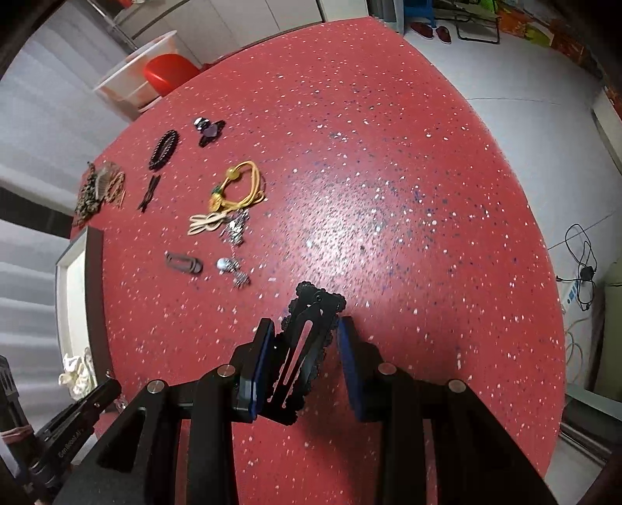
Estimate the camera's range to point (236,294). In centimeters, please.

20.5 cm.

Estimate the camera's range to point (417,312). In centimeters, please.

16.4 cm.

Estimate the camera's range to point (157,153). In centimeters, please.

27.3 cm.

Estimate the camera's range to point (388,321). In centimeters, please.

16.9 cm.

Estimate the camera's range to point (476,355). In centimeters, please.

14.4 cm.

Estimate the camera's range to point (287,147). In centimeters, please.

21.8 cm.

